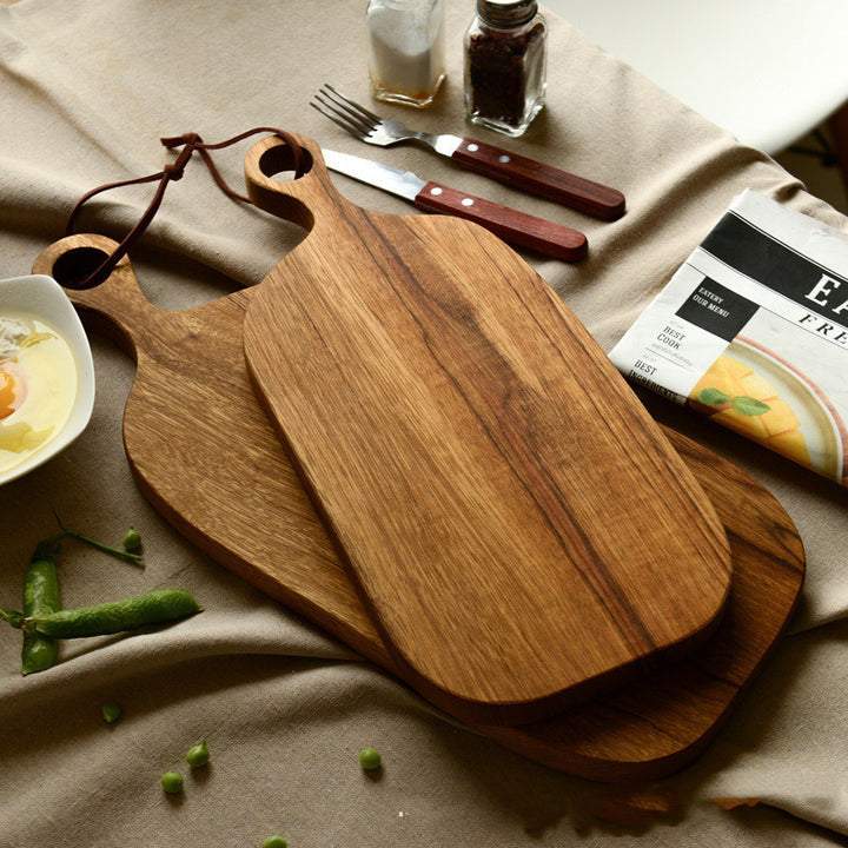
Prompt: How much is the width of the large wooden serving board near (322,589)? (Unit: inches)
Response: The large wooden serving board near (322,589) measures 7.1 in across.

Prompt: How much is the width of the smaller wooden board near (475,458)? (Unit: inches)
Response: The smaller wooden board near (475,458) measures 5.9 in across.

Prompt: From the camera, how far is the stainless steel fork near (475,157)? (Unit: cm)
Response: Measured from the camera, the stainless steel fork near (475,157) is 77.7 cm away.

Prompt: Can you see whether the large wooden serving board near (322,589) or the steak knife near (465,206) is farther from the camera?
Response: Given the large wooden serving board near (322,589) and the steak knife near (465,206), the farther one from the lens is the steak knife.

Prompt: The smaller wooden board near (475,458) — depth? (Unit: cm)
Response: Relative to the camera, the smaller wooden board near (475,458) sits at a depth of 62.5 cm.

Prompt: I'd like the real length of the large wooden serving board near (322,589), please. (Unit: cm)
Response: The estimated length of the large wooden serving board near (322,589) is 38.1 cm.

